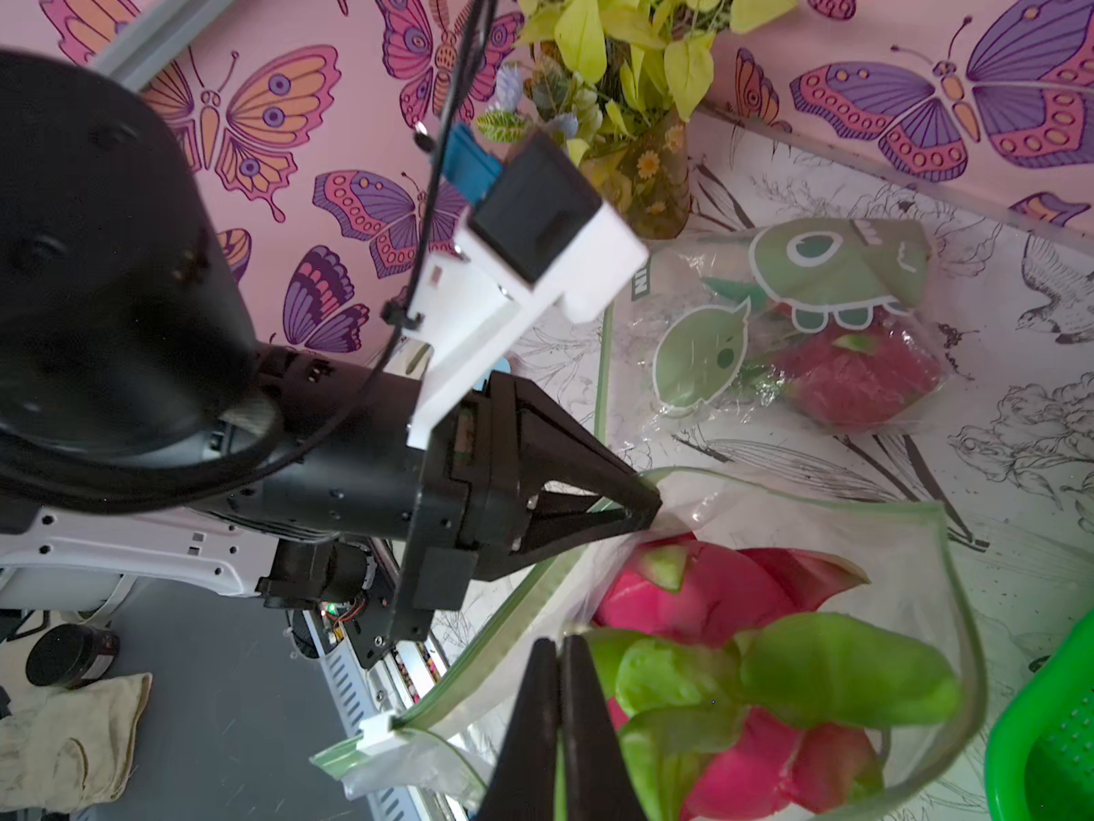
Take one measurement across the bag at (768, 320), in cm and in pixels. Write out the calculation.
True span ≈ 16.4 cm
Edge pixels: (762, 228), (775, 407)
Apparent span = √((775 - 762)² + (407 - 228)²) = 179 px
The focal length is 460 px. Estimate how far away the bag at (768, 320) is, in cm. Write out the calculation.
Depth = focal length · true span / apparent span = 460 · 16.4 / 179 = 42.1 cm
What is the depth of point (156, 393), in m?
0.101
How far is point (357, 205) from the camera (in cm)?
64.0
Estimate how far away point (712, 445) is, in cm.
48.3
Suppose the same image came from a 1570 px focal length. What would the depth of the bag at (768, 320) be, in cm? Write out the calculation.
Depth = focal length · true span / apparent span = 1570 · 16.4 / 179 = 143.8 cm
